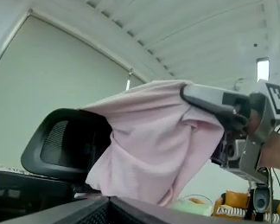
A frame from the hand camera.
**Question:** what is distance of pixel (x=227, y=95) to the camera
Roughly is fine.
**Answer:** 16 centimetres.

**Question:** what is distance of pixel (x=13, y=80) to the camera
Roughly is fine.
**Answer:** 96 centimetres.

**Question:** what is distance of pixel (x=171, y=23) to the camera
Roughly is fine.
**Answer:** 178 centimetres.

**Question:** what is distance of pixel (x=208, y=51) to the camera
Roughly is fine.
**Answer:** 213 centimetres.

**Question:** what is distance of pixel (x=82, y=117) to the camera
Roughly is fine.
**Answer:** 30 centimetres.

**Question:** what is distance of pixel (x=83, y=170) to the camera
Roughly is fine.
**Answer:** 28 centimetres.

